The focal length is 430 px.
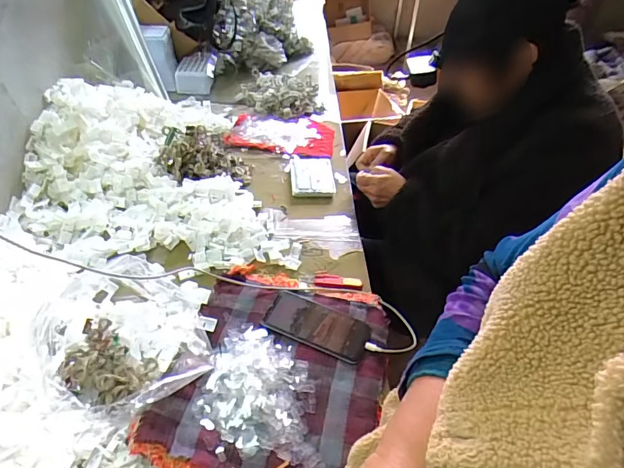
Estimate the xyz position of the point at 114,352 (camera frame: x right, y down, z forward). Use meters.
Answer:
(-0.273, 0.164, 0.597)

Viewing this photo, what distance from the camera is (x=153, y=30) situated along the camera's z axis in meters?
1.256

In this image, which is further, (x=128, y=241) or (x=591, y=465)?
(x=128, y=241)

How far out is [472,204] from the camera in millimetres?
759

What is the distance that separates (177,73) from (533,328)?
4.361 feet

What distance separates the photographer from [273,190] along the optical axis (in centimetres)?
95.7

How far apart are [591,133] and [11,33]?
1064 millimetres

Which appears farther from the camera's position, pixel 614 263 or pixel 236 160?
pixel 236 160

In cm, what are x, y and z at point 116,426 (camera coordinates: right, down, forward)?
(-24.2, 23.8, 53.5)

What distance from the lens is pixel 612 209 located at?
0.222 metres

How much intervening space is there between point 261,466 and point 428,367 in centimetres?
28.0

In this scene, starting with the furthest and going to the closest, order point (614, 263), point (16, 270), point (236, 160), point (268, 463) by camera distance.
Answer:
point (236, 160) > point (16, 270) > point (268, 463) > point (614, 263)

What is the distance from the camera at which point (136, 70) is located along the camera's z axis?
119.5 cm

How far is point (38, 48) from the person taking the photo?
0.917 metres

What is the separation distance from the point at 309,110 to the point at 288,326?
31.31 inches

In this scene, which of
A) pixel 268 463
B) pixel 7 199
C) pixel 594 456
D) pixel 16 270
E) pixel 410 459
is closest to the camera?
pixel 594 456

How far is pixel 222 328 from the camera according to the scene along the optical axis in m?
0.657

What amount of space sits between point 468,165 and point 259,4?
4.073 ft

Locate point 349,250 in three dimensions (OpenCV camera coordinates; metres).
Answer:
(0.072, 0.032, 0.826)

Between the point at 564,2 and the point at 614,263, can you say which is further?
the point at 564,2

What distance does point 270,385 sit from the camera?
0.591 m

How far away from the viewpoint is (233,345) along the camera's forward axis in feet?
2.091

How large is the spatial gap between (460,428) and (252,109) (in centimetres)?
114.9
